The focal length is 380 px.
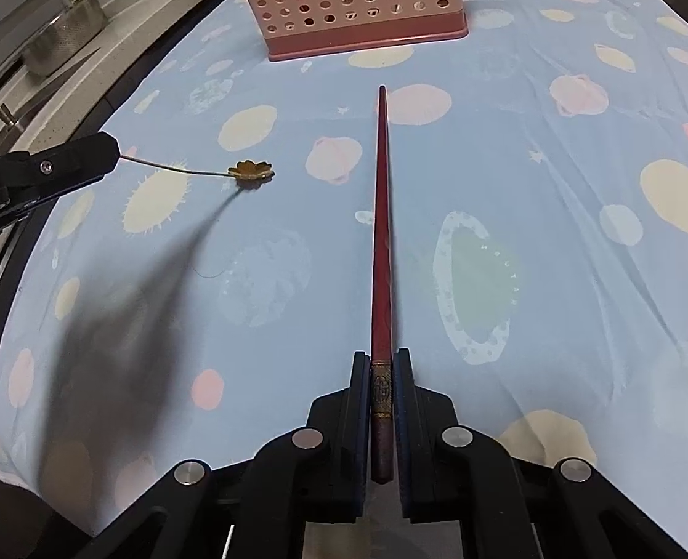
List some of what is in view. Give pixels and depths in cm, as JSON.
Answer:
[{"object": "gold flower-headed spoon", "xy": [252, 172], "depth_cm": 22.3}, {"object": "dark red chopstick", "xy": [382, 233], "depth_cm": 16.9}]

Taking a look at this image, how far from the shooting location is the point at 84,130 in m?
0.390

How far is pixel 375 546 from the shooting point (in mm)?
116

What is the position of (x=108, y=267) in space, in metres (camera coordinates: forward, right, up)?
(0.235, -0.169, 0.007)

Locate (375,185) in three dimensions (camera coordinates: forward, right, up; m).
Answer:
(0.199, 0.016, 0.050)

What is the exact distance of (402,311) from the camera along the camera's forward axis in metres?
0.160

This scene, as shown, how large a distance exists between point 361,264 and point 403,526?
0.376 ft

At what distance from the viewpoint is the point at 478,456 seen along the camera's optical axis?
68 millimetres

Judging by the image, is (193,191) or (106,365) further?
(193,191)

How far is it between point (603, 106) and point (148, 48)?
60.4 centimetres

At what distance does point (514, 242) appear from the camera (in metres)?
0.160

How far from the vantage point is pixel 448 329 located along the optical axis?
151 mm

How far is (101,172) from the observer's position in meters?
0.133

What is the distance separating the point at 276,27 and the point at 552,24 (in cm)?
24.8

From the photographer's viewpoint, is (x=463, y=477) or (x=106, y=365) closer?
(x=463, y=477)

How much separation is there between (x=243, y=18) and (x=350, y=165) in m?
0.376

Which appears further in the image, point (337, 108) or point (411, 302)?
point (337, 108)

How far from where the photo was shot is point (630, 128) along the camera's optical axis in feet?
0.563
